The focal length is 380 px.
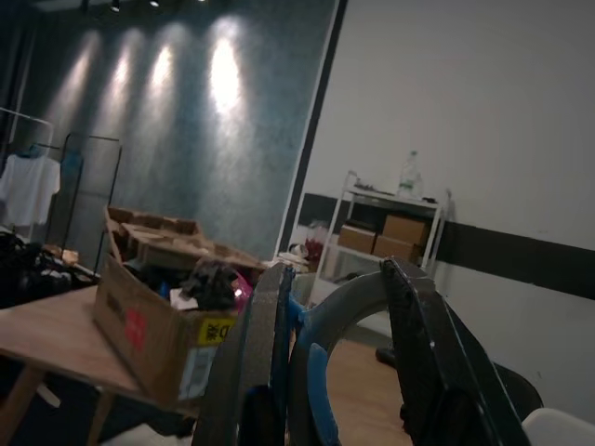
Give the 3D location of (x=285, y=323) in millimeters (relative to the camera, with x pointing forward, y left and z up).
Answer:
(83, 3, -23)

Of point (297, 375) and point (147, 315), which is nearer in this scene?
point (297, 375)

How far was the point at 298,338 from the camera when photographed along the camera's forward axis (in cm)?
9.0

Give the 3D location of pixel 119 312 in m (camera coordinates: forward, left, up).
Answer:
(0.771, 0.371, -0.187)

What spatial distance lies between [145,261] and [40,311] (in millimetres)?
453

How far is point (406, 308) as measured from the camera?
84 millimetres

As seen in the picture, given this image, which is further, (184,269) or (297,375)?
(184,269)

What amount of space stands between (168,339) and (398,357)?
0.615 meters

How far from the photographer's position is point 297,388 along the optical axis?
0.083 m

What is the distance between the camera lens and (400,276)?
92 millimetres

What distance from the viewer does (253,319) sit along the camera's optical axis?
8.0cm

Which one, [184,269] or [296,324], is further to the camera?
[184,269]

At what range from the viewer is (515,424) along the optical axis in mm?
64

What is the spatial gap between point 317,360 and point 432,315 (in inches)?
1.14

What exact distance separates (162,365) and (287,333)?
62.8cm

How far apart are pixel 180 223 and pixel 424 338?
1.129 metres

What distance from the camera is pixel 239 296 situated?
0.778m

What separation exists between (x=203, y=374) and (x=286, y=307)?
2.173 feet

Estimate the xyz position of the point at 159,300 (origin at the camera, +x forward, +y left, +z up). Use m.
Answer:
(0.660, 0.247, -0.138)

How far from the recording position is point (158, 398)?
628 mm

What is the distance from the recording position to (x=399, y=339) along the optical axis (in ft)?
0.279
